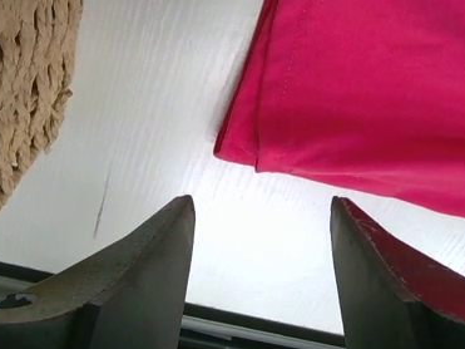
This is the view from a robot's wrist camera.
[request] How far does the hand have to reach forward to get level with the pink cloth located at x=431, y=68? Give it in centimeters.
[reply] 10.4 cm.
[request] Where does the pink cloth sit, left or right, with respect to the gripper?
[reply] Right.
